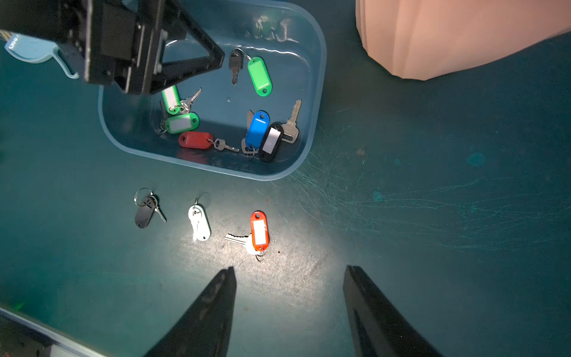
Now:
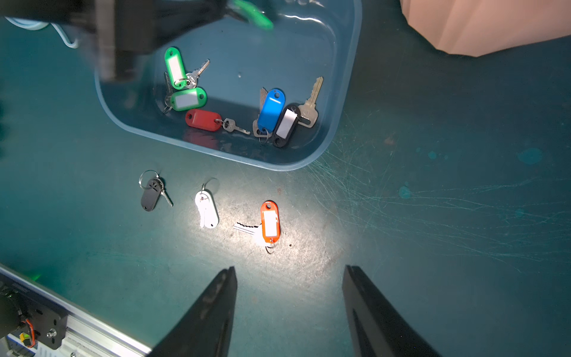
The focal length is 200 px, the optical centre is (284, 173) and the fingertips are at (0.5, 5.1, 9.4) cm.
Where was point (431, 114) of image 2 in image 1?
[393, 127]
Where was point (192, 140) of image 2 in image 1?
[186, 157]
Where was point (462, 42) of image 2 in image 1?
[409, 68]
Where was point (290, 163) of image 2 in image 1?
[275, 173]
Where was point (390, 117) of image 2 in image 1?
[360, 131]
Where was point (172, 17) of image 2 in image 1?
[176, 66]
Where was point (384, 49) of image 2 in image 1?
[351, 75]
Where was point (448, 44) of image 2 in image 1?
[399, 70]
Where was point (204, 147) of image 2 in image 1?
[197, 163]
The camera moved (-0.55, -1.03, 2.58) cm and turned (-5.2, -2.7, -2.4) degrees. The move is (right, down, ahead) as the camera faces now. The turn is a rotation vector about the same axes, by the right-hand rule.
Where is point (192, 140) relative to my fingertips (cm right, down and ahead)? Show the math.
In image 1: (186, 157)
Lens distortion: small
With the camera's turn undone = (186, 157) rotated by (5.2, 2.7, 2.4) degrees = (197, 135)
Shift in x = 197 − 192 = 5 px, too small to triangulate
Depth by eye ≈ 20.2 cm
Right of the camera ≈ -9.2 cm
Down from the camera ≈ -3.1 cm
Offset = (right, down, depth) − fingertips = (-9.2, -3.1, 20.2) − (0.5, 5.1, 9.4) = (-9.7, -8.2, 10.8) cm
Is that point where the fingertips would close? no
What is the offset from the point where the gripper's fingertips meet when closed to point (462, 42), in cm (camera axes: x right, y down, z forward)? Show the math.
In image 1: (409, 68)
Lens distortion: small, but non-square pixels can throw off triangulation
Depth by eye ≈ 16.8 cm
Right of the camera ≈ 15.1 cm
Down from the camera ≈ -10.2 cm
Offset = (right, down, depth) − fingertips = (15.1, -10.2, 16.8) − (0.5, 5.1, 9.4) = (14.6, -15.3, 7.4) cm
Is that point where the fingertips would close? no
